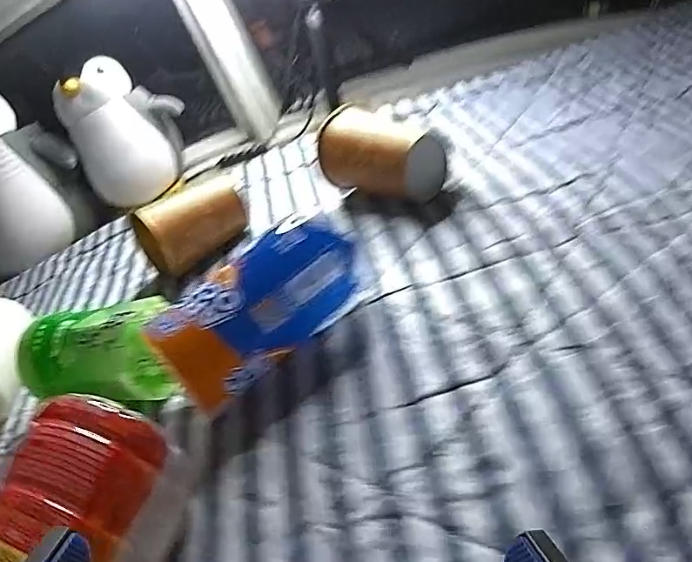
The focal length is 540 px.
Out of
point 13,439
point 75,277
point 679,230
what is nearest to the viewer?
point 679,230

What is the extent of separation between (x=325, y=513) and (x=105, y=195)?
57.4cm

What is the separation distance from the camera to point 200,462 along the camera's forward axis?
267 millimetres

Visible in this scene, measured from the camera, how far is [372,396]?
0.27 meters

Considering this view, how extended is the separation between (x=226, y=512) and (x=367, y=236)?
224 millimetres

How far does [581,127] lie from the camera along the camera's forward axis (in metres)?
0.43

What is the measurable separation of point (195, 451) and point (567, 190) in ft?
0.98

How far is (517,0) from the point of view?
0.68m

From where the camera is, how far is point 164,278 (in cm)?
45.5

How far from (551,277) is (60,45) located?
2.267ft

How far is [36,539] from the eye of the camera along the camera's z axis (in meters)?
0.16

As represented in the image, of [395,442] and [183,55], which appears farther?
[183,55]

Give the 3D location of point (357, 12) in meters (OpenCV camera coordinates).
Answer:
(0.023, -0.374, 0.679)

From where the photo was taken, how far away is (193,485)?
25.5 centimetres

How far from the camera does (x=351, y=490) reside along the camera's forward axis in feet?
0.74

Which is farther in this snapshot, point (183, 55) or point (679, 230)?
point (183, 55)

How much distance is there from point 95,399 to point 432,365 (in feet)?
0.54

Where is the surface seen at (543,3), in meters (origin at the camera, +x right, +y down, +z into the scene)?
(0.295, -0.424, 0.686)

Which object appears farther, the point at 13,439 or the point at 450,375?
the point at 13,439

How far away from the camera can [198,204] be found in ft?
1.40

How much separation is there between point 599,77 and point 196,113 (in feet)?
1.72

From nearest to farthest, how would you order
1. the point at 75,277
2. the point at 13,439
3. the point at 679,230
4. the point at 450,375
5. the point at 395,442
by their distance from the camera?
the point at 395,442
the point at 450,375
the point at 679,230
the point at 13,439
the point at 75,277

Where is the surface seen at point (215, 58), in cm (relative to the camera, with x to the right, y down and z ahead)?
(-16.1, -29.7, 64.9)
